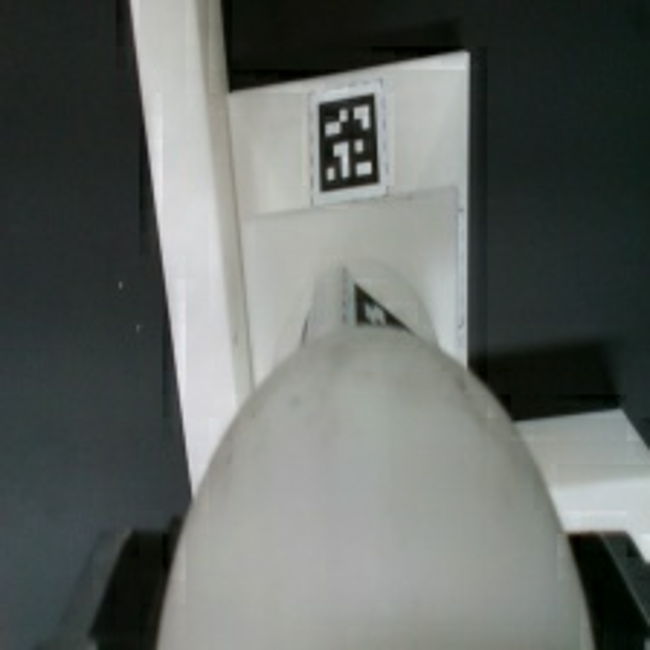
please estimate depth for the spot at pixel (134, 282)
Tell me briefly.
The depth is 18.8 centimeters.
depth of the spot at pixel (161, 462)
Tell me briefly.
The camera is 20.3 centimeters from the spot at pixel (161, 462).
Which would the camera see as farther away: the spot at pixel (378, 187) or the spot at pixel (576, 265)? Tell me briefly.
The spot at pixel (576, 265).
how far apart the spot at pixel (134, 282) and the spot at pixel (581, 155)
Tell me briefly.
Just about 17.6 centimeters.
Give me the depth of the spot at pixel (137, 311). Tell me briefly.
19.0 centimeters, roughly.
